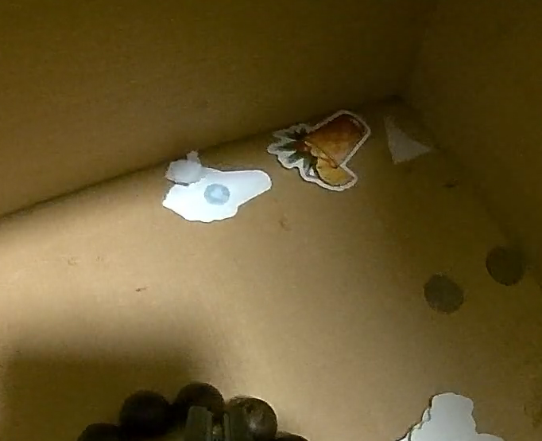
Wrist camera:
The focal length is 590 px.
If I'm looking through this camera, how far away is point [191, 216]?
Answer:
26 cm
Looking at this photo, what's the depth of point [466, 173]?
Answer:
30 cm
From point [393, 68], how far is point [142, 405]?
Answer:
21 cm
Compute the depth of point [471, 6] in camera coordinates.
Answer:
25 cm
am i right that point [342, 130] is further from camera than point [129, 381]
True or false?
Answer:
true
Point [142, 405] — depth?
Answer:
20 cm
